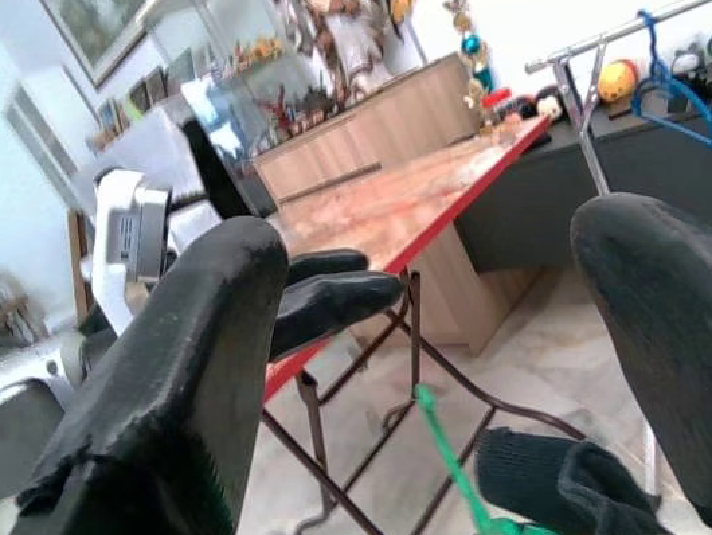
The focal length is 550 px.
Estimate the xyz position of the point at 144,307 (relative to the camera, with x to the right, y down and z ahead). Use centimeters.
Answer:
(-2.7, 0.5, 7.1)

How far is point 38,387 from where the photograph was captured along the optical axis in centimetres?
25.3

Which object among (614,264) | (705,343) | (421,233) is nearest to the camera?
(705,343)

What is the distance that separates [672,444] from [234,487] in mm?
63

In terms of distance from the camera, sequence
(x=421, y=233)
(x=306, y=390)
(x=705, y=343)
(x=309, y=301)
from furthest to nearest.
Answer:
(x=306, y=390) > (x=421, y=233) > (x=309, y=301) > (x=705, y=343)

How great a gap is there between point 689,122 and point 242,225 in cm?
106.0

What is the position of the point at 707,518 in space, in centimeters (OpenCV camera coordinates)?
(4.8, 3.4, 7.1)

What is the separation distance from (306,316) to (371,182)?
3.065ft

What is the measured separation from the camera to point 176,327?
0.066 meters

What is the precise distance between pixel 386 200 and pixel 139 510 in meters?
0.867

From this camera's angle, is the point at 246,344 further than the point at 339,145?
No

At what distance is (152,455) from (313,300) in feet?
0.423

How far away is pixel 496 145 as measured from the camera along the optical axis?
88.2 cm

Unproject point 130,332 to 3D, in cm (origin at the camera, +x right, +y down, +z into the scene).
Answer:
(-2.7, 0.8, 6.7)

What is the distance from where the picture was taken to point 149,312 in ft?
0.227

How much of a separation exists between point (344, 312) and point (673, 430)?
126mm

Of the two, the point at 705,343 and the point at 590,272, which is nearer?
the point at 705,343

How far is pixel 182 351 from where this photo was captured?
6.4 cm

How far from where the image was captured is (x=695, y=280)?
0.065m

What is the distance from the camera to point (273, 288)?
91 mm

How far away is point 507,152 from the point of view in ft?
2.751

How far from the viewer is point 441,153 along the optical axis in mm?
1009

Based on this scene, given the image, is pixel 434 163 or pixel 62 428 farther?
pixel 434 163
